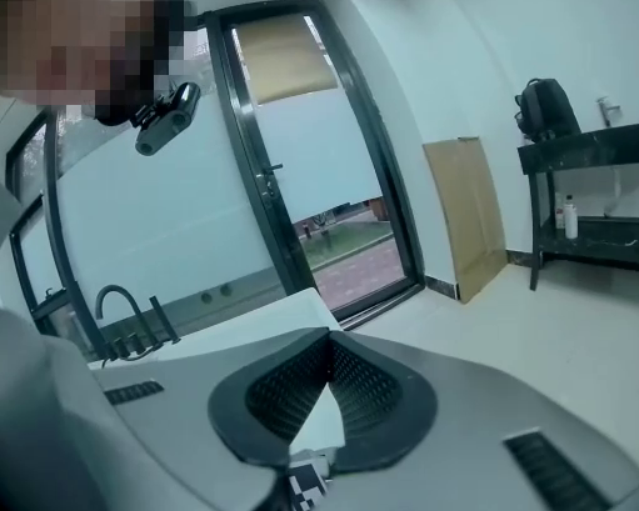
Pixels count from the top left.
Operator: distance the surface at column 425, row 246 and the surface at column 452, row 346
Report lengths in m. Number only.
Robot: 0.65
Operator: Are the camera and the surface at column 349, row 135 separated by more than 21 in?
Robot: Yes.
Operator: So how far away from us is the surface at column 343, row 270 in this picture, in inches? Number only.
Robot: 49
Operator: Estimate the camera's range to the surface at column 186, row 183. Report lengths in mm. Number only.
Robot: 914
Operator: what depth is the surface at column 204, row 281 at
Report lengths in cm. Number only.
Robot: 102
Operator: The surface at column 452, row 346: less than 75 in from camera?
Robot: Yes.
